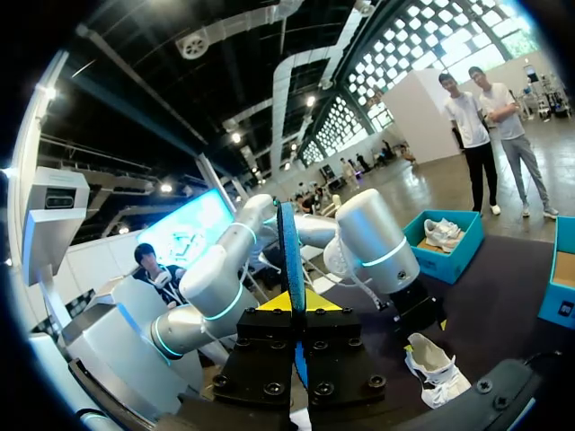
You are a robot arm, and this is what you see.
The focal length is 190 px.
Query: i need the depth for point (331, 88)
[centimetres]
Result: approx. 628.8 centimetres
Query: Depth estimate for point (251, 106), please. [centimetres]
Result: approx. 517.2 centimetres
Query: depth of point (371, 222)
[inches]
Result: approx. 11.6 inches
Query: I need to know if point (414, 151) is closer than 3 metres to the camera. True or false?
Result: false
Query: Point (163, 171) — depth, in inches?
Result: approx. 199.8 inches
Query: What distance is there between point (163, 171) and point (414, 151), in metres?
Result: approx. 8.551 metres
